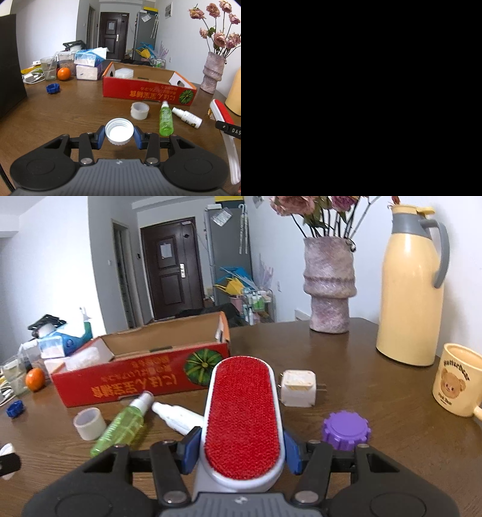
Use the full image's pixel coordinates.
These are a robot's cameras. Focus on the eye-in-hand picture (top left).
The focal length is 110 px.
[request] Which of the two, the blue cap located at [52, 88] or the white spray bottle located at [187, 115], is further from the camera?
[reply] the blue cap
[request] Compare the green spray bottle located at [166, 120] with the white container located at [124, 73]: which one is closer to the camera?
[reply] the green spray bottle
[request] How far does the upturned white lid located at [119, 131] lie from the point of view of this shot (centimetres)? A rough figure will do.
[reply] 14 centimetres
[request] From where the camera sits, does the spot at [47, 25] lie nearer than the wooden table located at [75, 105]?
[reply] no
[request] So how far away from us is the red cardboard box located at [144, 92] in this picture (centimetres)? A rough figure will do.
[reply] 35 centimetres
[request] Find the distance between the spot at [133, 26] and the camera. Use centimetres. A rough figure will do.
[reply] 386 centimetres
